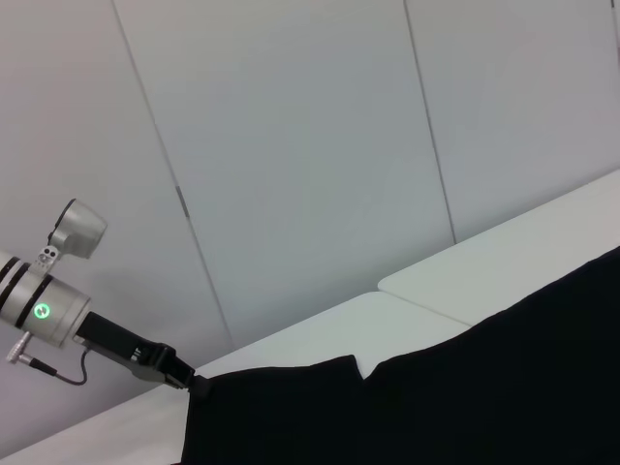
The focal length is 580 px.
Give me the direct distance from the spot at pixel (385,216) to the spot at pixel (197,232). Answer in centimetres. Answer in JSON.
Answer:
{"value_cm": 29}
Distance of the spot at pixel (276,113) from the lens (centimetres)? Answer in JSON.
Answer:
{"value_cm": 82}
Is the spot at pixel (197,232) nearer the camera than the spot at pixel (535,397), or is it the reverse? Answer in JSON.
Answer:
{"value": "spot at pixel (535,397)"}
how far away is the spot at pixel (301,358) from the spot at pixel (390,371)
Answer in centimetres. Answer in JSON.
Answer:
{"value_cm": 14}
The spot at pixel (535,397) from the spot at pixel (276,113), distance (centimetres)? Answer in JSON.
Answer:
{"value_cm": 50}
